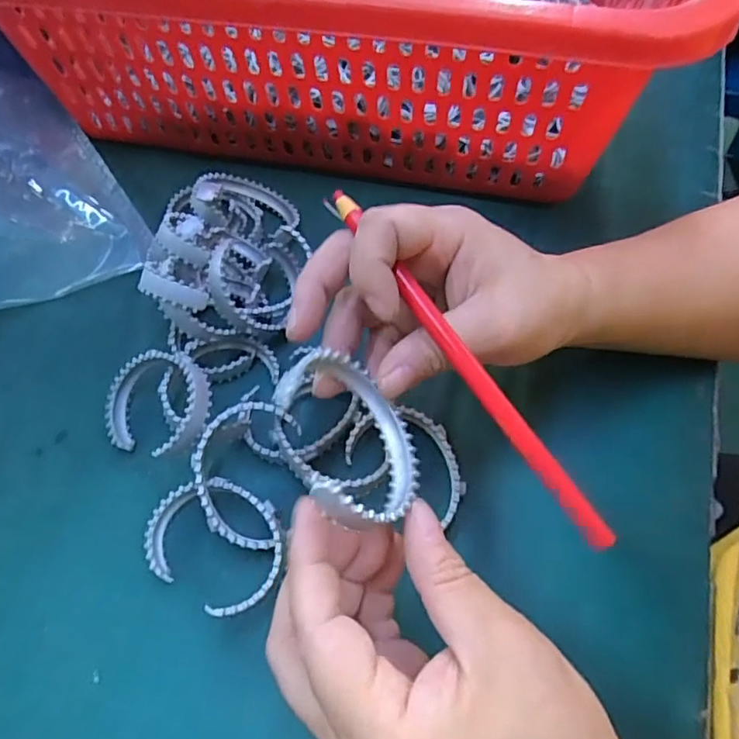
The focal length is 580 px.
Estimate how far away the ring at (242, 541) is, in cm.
27.0
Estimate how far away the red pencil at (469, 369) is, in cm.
22.9
